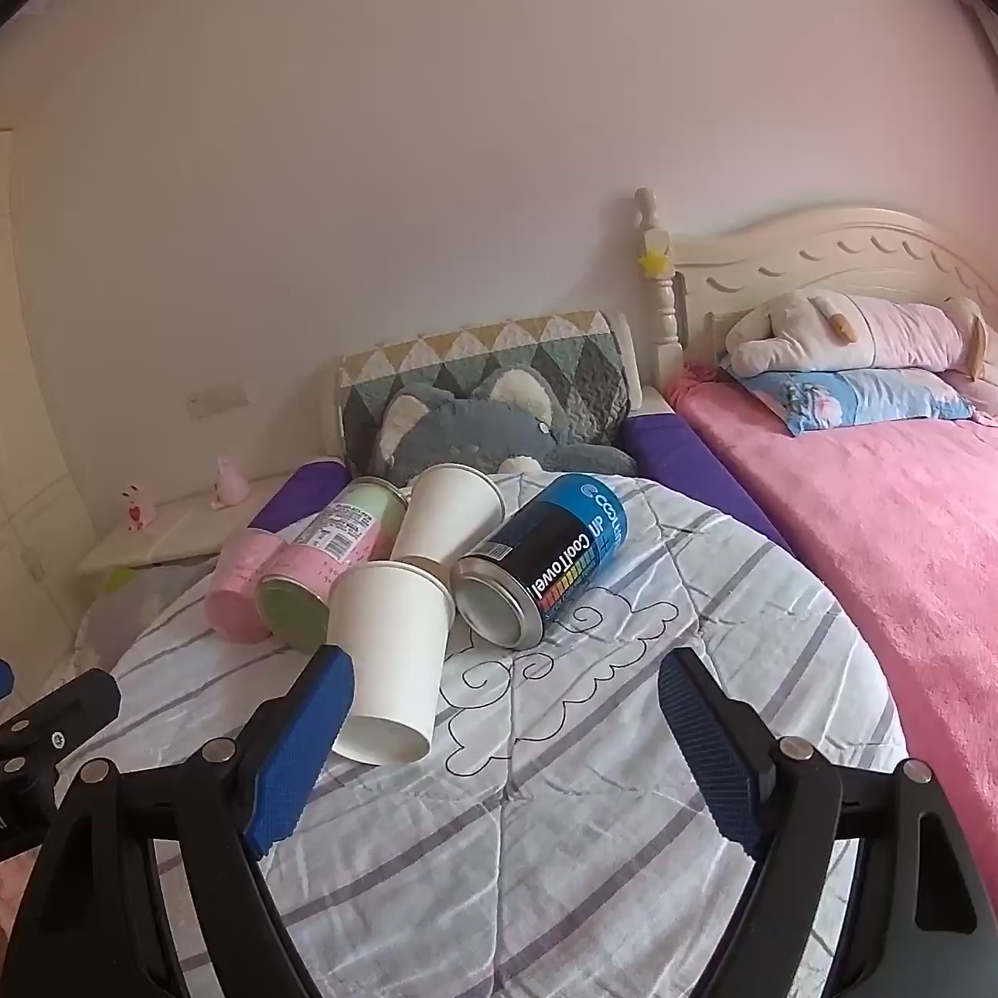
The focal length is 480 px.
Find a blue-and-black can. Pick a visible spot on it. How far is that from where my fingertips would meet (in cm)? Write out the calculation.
Where the fingertips would meet: at (507, 662), depth ≈ 12.9 cm
Blue-and-black can: at (544, 557), depth ≈ 25.6 cm
Forward = object depth - fingertip depth = 25.6 - 12.9 = 12.7 cm
Right of the fingertips ≈ 2.1 cm
Down from the fingertips ≈ -2.2 cm
Straight-line distance = √(forward² + right² + down²) = √(12.7² + 2.1² + (-2.2)²) = 13.1 cm
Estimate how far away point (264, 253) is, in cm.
103.5
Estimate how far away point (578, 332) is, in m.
1.010
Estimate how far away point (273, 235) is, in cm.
101.0
